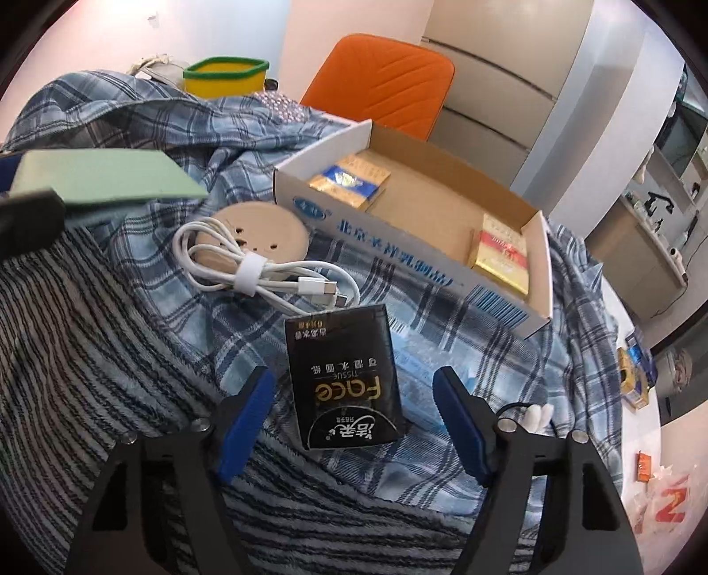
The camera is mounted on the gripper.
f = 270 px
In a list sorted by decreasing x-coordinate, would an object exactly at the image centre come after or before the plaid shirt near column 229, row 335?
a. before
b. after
a
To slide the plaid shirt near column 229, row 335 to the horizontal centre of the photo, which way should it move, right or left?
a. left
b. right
b
